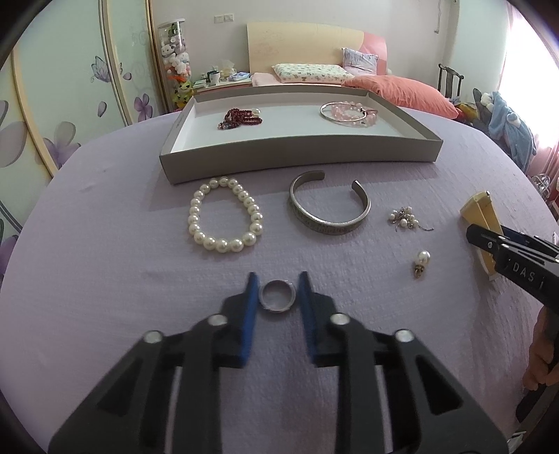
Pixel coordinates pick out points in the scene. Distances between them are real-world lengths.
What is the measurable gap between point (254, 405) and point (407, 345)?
82mm

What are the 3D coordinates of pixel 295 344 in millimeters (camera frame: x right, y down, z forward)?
(9, 64, 105)

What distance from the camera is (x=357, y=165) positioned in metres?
0.207

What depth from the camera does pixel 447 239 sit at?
0.486ft

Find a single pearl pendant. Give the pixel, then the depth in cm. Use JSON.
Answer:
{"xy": [421, 263], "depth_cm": 12.8}

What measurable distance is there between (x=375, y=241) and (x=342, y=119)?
0.221 m

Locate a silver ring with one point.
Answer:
[278,296]

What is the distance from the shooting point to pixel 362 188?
172mm

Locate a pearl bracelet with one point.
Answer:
(223, 219)

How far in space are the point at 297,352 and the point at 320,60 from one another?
2.330 metres

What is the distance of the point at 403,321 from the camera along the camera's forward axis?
0.109 metres

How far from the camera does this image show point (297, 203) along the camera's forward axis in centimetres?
16.1

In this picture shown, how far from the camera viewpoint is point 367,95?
13.02 inches

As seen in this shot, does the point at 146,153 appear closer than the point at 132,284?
No

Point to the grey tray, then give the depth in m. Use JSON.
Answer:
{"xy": [296, 153], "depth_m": 0.189}

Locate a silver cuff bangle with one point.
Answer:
(328, 208)

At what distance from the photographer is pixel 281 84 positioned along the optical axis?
140.8 cm

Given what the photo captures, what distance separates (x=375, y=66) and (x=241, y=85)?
139.7 cm

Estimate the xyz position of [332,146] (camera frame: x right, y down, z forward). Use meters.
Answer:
(0.051, -0.077, 0.188)

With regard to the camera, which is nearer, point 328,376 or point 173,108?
point 328,376

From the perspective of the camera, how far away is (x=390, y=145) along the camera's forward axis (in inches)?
7.64

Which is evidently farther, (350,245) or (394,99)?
(394,99)
